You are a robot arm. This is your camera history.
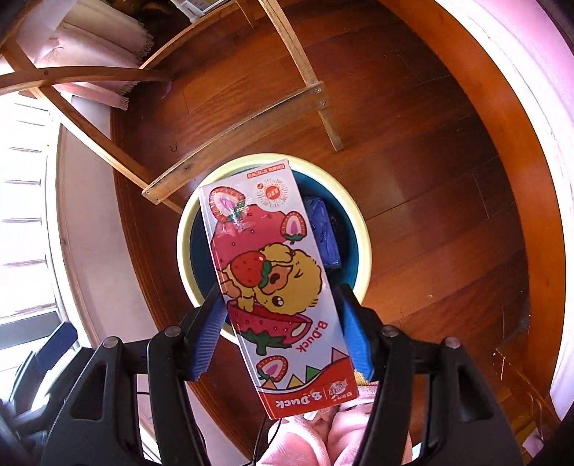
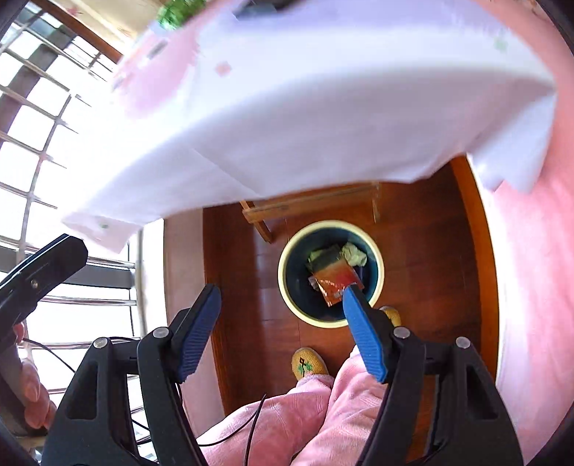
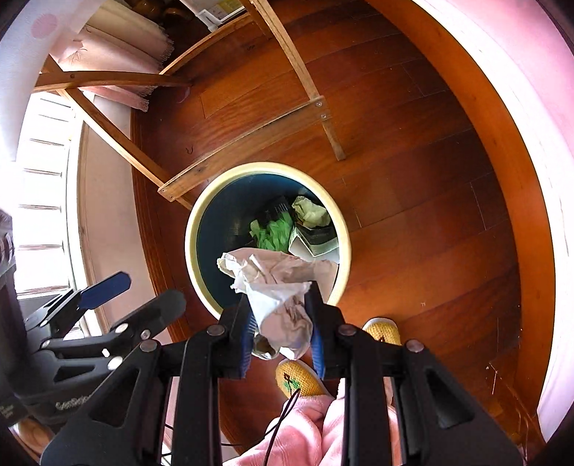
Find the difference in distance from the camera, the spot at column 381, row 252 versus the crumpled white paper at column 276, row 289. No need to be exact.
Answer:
Around 35 centimeters.
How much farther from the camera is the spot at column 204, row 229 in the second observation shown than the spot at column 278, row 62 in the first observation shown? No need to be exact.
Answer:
33 centimeters.
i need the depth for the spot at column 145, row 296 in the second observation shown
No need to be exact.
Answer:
Around 54 centimeters.
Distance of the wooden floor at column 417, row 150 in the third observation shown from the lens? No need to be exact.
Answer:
Around 42 centimeters.
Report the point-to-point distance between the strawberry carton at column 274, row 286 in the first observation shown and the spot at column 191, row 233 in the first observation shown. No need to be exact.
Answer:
Around 20 centimeters.
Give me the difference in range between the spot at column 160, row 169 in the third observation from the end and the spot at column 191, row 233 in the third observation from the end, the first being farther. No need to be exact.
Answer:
Around 31 centimeters.
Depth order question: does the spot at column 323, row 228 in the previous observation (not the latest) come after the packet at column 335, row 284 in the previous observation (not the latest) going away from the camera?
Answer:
No.
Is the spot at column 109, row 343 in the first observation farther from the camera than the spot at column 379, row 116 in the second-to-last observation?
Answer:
No.
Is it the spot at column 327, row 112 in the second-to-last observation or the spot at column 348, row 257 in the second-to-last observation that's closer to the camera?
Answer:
The spot at column 327, row 112 in the second-to-last observation.
